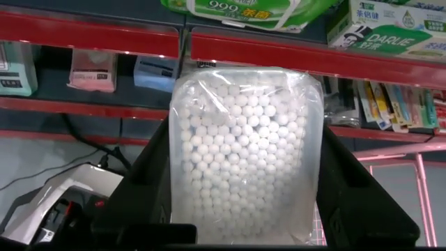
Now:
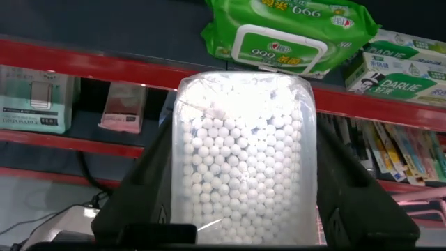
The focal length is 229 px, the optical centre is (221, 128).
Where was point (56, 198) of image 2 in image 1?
[48, 154]
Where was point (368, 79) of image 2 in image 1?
[352, 34]
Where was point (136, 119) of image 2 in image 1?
[108, 76]
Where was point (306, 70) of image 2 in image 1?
[278, 24]
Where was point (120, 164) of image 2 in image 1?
[105, 119]
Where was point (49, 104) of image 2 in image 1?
[5, 64]
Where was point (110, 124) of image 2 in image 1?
[80, 83]
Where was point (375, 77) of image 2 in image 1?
[361, 31]
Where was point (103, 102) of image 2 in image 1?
[69, 57]
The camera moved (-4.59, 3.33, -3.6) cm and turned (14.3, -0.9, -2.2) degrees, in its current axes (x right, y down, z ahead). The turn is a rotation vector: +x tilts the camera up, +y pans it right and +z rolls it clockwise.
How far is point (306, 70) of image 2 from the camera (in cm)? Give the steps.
Same point in image 1: (278, 24)
Lens distortion: small
With the camera's turn undone = (278, 24) rotated by (-14.3, 0.9, 2.2) degrees = (280, 89)
Disparity in x = 280 - 306 = -26 px
Pixels from centre = 280 - 221 = 59 px
Depth = (focal length * move right - pixels from centre * move ahead) / disparity = (229 * (-4.59) - 59 * (-3.6)) / (-26) = (-1051.11 - (-212.4)) / (-26) = -838.71 / (-26) = 32.3 cm
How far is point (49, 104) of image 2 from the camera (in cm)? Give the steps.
Same point in image 1: (5, 64)
Lens distortion: small
With the camera's turn undone = (5, 64) rotated by (-14.3, 0.9, 2.2) degrees = (22, 116)
Disparity in x = 22 - 49 = -27 px
Pixels from centre = 22 - 221 = -199 px
Depth = (focal length * move right - pixels from centre * move ahead) / disparity = (229 * (-4.59) - (-199) * (-3.6)) / (-27) = (-1051.11 - 716.4) / (-27) = -1767.51 / (-27) = 65.5 cm
